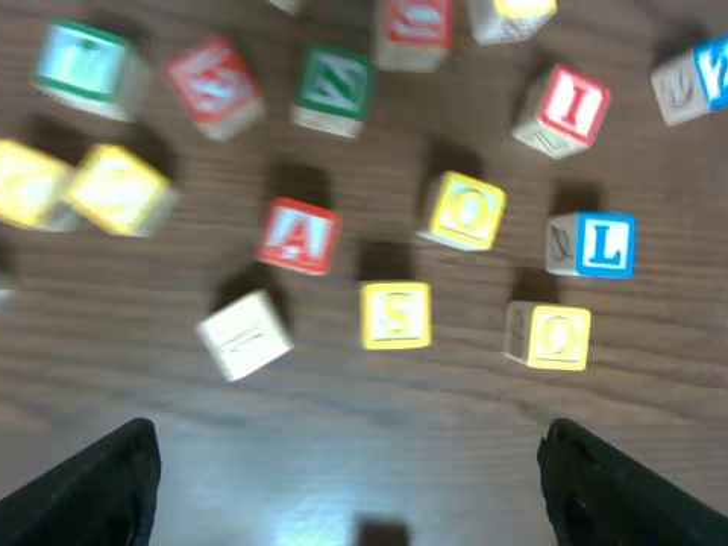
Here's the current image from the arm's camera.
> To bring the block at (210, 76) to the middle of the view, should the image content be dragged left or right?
right
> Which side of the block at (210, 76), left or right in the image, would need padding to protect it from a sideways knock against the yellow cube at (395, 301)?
right
